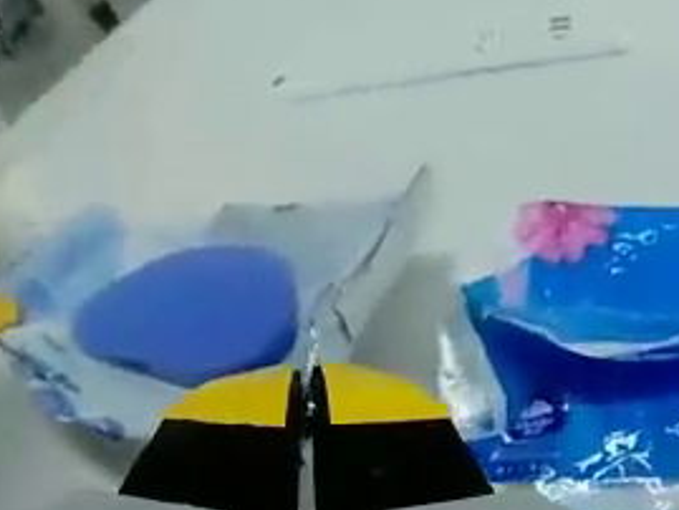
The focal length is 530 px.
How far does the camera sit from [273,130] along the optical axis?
0.318m

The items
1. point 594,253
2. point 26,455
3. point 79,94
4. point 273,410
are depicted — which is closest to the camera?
point 273,410

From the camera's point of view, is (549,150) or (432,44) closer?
(549,150)

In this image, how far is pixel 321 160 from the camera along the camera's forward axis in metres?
0.276

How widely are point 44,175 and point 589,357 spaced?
0.469m

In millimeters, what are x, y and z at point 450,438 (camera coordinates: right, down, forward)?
(19, 32, 88)

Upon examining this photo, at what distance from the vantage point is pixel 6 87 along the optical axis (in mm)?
4242

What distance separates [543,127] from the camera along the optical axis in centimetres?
22.1

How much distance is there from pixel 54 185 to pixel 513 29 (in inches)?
15.01

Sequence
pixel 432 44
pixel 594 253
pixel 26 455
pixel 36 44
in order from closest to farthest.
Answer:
pixel 594 253 → pixel 26 455 → pixel 432 44 → pixel 36 44

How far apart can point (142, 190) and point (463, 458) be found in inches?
11.99

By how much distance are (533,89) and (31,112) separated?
26.71 inches

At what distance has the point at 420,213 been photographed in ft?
0.729

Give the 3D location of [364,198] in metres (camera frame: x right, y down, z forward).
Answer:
(0.012, -0.026, 0.242)

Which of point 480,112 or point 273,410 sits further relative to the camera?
point 480,112

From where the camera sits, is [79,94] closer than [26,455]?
No

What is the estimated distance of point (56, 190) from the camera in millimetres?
400

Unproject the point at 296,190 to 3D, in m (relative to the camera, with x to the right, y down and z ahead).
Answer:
(-0.022, -0.032, 0.268)

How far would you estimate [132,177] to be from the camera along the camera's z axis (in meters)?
0.355

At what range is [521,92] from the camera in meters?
0.244

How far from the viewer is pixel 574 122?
0.215 metres

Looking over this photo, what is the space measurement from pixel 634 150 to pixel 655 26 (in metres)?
0.096

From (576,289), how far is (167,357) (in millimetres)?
137
